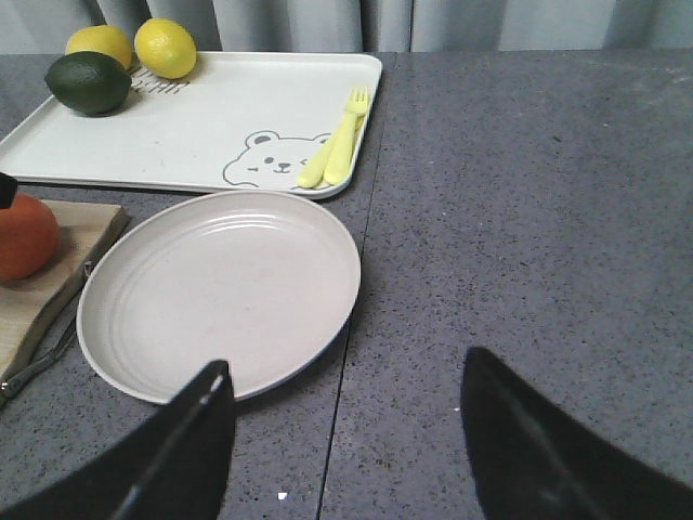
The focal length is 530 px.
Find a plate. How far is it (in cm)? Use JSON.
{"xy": [244, 278], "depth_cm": 40.6}
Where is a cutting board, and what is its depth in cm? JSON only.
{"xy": [33, 300], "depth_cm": 39.4}
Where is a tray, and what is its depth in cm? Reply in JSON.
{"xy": [200, 132], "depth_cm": 56.7}
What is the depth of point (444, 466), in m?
0.290
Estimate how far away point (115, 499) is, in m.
0.067
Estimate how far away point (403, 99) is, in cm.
58.4
